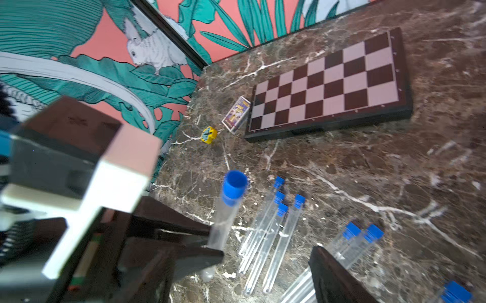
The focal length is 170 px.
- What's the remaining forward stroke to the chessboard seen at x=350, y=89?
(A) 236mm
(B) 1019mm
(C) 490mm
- A
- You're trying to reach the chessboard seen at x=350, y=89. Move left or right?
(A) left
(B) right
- B
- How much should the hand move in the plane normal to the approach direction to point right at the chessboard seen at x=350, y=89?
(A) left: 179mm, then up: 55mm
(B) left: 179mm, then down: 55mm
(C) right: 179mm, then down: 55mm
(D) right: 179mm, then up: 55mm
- D
